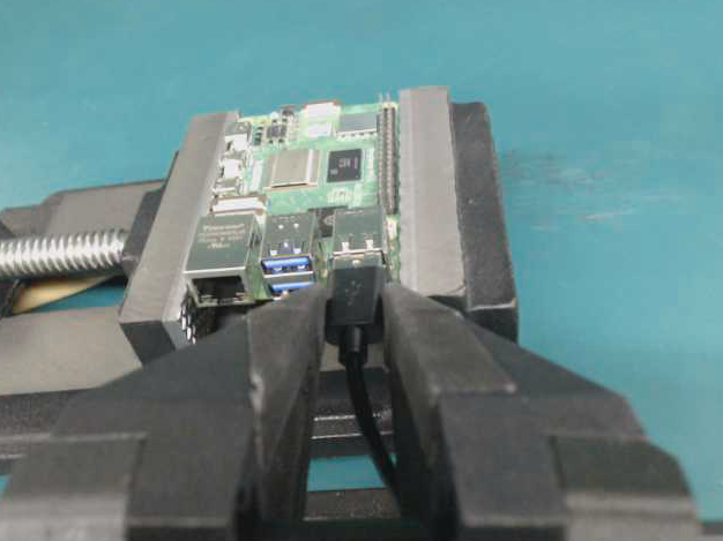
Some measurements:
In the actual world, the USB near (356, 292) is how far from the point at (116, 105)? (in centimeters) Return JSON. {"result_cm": 28.9}
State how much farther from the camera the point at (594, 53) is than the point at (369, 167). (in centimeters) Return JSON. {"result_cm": 13.6}
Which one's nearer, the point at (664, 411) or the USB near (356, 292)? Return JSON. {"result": "USB near (356, 292)"}
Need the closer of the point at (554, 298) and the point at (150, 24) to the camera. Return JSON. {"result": "point at (554, 298)"}
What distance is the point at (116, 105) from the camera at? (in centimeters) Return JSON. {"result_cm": 40.6}
